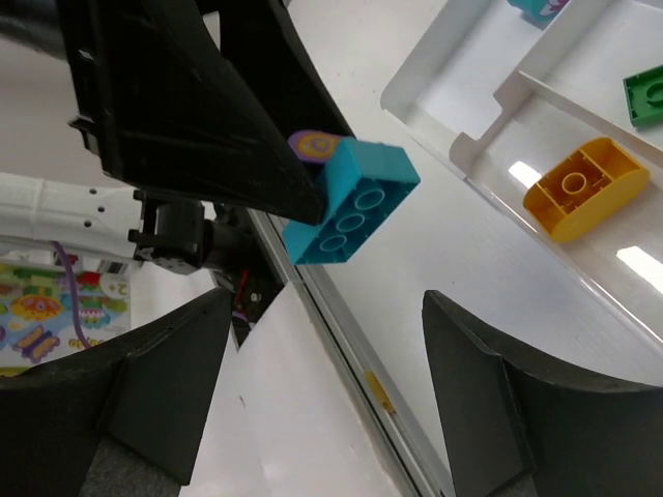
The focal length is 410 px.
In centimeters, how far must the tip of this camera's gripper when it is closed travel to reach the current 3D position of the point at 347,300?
26.2

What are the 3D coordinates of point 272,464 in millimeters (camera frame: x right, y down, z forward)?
(-71, 230, 424)

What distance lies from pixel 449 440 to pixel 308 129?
5.84 inches

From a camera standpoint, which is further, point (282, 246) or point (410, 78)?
point (282, 246)

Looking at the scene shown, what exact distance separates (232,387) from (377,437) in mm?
235

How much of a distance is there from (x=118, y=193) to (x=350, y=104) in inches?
10.65

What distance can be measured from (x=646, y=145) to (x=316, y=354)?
319mm

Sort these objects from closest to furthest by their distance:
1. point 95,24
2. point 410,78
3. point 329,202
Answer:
1. point 95,24
2. point 329,202
3. point 410,78

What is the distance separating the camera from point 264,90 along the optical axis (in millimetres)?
194

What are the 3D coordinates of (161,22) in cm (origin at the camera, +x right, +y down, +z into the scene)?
(-5.4, -6.8, 12.2)

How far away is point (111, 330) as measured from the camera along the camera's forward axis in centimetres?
73.6

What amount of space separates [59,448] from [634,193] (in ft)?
0.948

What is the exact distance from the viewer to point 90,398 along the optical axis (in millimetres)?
68

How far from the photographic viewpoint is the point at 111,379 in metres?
0.074

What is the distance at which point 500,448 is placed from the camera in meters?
0.077

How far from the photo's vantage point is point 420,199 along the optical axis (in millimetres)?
371

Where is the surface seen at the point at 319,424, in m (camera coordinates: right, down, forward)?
(-0.020, 0.172, 0.390)

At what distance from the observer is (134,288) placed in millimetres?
806

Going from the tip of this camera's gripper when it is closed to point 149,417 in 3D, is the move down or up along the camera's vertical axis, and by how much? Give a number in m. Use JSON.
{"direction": "down", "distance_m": 0.019}

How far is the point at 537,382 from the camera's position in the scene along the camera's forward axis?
0.218 feet

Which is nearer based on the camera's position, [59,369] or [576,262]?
[59,369]

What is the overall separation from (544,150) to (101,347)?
0.304 m

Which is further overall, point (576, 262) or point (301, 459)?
point (301, 459)

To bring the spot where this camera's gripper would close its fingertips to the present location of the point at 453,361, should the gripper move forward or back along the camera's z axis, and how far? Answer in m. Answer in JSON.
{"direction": "back", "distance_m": 0.040}

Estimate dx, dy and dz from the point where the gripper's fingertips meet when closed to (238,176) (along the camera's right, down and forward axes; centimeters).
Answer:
(-3.4, -4.6, 1.1)

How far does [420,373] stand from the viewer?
1.093ft

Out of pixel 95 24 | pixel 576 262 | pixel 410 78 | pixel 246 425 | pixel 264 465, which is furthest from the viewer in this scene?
pixel 246 425
